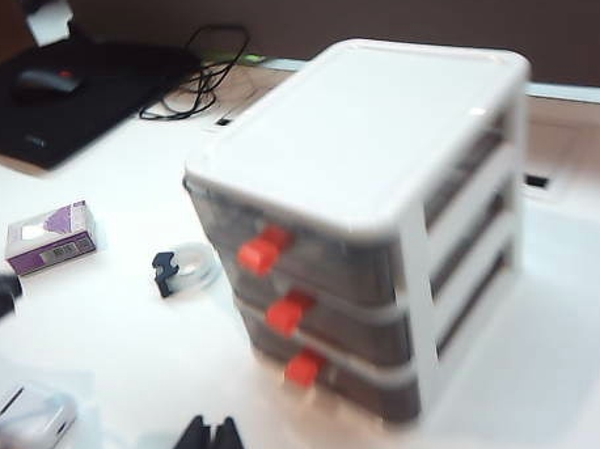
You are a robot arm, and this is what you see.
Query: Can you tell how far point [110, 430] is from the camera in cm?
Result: 39.0 centimeters
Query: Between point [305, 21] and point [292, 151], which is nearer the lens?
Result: point [292, 151]
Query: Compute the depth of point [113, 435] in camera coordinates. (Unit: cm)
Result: 38.7 centimeters
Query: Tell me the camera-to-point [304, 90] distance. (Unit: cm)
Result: 37.0 centimeters
